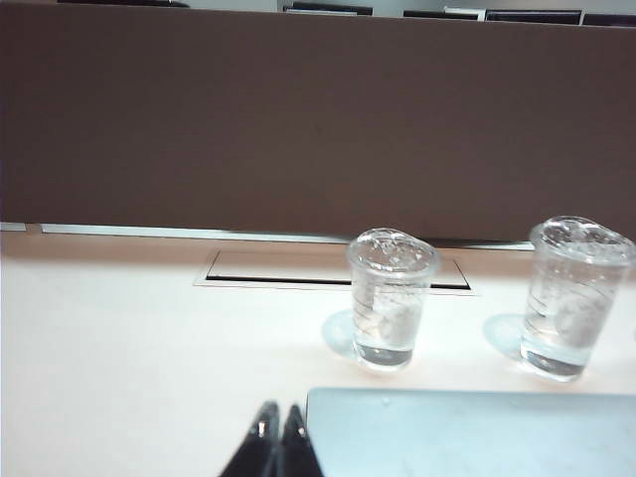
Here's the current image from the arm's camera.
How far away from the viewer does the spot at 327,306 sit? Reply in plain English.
Depth: 0.584 meters.
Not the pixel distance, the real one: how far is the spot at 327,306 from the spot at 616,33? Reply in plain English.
Looks like 0.536 meters.
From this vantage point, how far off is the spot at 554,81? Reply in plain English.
Roughly 0.639 meters from the viewpoint.
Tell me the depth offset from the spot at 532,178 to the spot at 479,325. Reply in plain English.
Looks like -0.148 meters.
